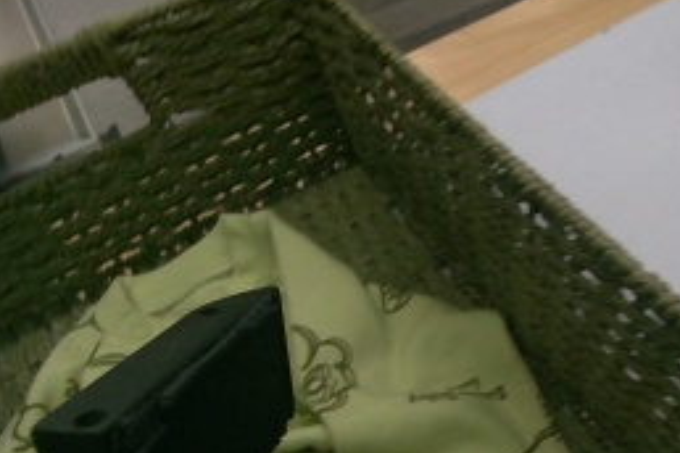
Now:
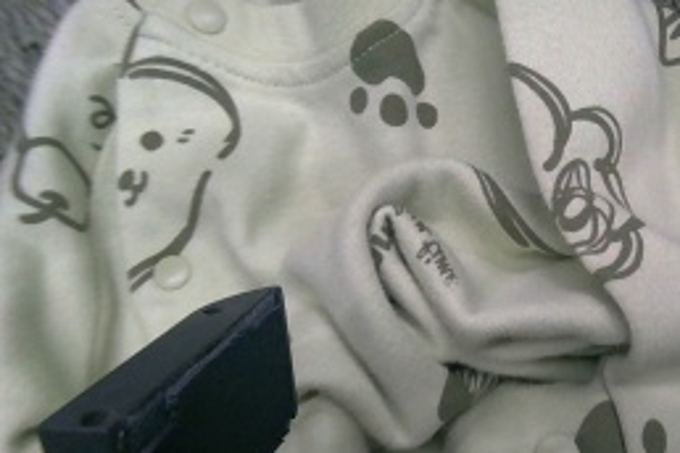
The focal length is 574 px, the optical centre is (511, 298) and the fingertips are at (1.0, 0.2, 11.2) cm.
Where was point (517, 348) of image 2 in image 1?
out of view
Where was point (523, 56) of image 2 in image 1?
[297, 320]
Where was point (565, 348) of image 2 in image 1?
out of view
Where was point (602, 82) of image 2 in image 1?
[338, 326]
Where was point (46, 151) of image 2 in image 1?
[36, 410]
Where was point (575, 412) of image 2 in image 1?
out of view
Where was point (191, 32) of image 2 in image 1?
[129, 340]
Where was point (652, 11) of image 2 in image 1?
[376, 289]
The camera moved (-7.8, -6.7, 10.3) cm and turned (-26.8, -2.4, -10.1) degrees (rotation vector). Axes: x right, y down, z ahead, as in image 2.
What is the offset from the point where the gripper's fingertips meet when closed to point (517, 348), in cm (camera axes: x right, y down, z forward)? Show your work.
Match in image 1: out of view, so can't triangulate
Depth by eye ≈ 11.8 cm
Right of the camera = (x − centre x) × depth / focal length = (517 − 511) × 11.8 / 574 = 0.1 cm
Down from the camera = (y − centre y) × depth / focal length = (348 − 298) × 11.8 / 574 = 1.0 cm
Offset = (right, down, depth) − fingertips = (0.1, 1.0, 11.8) − (1.0, 0.2, 11.2) = (-0.9, 0.8, 0.6) cm
Between the fingers? maybe
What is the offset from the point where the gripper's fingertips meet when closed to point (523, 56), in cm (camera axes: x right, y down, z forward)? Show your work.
Match in image 1: (297, 320)
Lens distortion: small
With the camera's turn undone = (297, 320) rotated by (26.8, 2.4, 10.1) degrees = (326, -4)
Disparity in x = 326 − 523 = -197 px
Pixels from centre = 326 − 511 = -185 px
Depth = (focal length × move right − pixels from centre × move ahead) / disparity = (574 × (-7.8) − (-185) × 10.3) / (-197) = (-4477.2 − (-1905.5)) / (-197) = -2571.7 / (-197) = 13.1 cm
Right of the camera = (x − centre x) × depth / focal length = (523 − 511) × 13.1 / 574 = 0.3 cm
Down from the camera = (y − centre y) × depth / focal length = (56 − 298) × 13.1 / 574 = -5.5 cm
Offset = (right, down, depth) − fingertips = (0.3, -5.5, 13.1) − (1.0, 0.2, 11.2) = (-0.7, -5.7, 1.9) cm
Between the fingers? no
